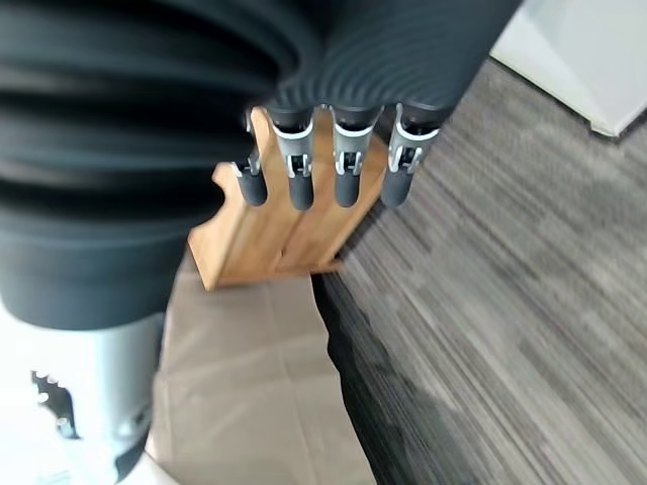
Depth ordering question: the point at (512, 319) in front of the point at (629, 382) relative to the camera? True or false?
Answer: false
Kindly provide the distance between the point at (621, 194) and the point at (512, 319). Use cm.
Answer: 25.6 cm
How far into the scene is the point at (621, 194), counting from the camera in cm?
Answer: 47.0 cm
Report the depth value at the point at (476, 205). Use cm.
Answer: 62.3 cm
Need to know the nearer one: the point at (606, 422) or the point at (351, 167).
Answer: the point at (351, 167)
Checking: how far is the point at (476, 205) from the point at (606, 422) in cm?
Answer: 40.8 cm
